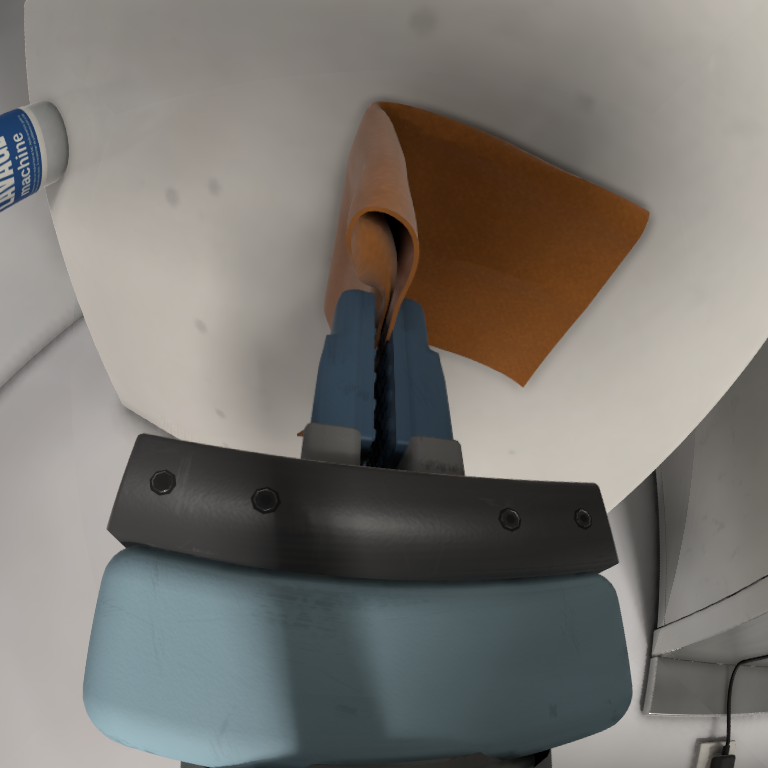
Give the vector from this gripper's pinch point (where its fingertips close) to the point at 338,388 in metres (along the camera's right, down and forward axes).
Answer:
(-0.006, 0.016, -0.043)

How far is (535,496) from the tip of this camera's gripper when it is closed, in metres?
0.08

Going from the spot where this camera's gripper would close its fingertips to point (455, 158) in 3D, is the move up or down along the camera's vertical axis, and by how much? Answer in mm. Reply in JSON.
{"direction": "up", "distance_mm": 84}

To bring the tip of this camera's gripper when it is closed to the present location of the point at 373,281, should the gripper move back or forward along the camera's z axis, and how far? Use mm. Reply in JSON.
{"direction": "back", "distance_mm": 25}

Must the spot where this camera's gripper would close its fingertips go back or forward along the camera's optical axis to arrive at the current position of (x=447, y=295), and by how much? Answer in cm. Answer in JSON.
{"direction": "forward", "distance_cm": 7.5}

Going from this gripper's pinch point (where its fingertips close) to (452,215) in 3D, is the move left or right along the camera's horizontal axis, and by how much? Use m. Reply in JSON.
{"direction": "right", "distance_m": 0.037}

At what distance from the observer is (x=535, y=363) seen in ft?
0.69

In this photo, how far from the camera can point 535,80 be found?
0.12m

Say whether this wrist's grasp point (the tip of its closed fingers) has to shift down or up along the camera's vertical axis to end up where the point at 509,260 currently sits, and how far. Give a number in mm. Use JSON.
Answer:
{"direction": "up", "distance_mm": 45}

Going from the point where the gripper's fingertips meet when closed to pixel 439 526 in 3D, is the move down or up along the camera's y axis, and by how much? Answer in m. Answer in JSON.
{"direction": "down", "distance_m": 0.039}

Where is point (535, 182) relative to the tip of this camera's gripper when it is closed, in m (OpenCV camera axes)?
(0.068, -0.070, 0.013)

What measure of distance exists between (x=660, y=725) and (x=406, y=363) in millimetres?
574

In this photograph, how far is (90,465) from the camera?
0.44m

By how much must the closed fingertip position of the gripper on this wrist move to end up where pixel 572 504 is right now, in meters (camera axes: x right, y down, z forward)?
(0.043, 0.039, -0.058)

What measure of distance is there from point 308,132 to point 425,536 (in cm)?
19.3

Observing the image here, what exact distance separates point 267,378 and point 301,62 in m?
0.23

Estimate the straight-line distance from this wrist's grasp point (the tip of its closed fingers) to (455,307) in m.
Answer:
0.09

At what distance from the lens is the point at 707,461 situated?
41.4cm

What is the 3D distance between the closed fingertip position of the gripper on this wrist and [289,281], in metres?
0.13

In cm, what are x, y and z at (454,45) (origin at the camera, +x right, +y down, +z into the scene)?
(2.9, -14.1, 12.2)
